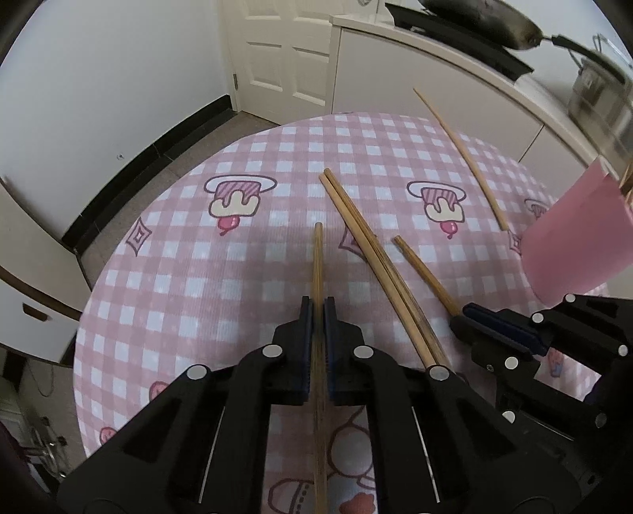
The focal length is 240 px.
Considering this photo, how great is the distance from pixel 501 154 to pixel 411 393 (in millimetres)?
286

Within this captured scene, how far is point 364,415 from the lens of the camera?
0.329ft

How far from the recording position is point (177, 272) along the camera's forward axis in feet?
0.431

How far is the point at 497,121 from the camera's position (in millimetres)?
275

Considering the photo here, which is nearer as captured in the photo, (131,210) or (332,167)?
(332,167)

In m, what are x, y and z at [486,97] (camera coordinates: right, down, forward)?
(0.258, -0.226, 0.260)

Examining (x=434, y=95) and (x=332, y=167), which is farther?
(x=434, y=95)

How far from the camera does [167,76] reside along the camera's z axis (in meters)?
0.859

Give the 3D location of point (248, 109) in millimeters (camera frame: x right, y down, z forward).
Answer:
(-438, -841, 1324)

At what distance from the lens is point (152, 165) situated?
1.104m

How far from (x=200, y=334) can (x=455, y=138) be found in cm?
28.1

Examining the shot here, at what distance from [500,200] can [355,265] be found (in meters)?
0.160

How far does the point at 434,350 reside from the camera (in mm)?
114

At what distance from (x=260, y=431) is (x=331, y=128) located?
219 mm

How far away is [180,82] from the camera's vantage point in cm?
95.3

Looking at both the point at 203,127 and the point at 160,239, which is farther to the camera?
the point at 203,127

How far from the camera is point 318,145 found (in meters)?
0.190
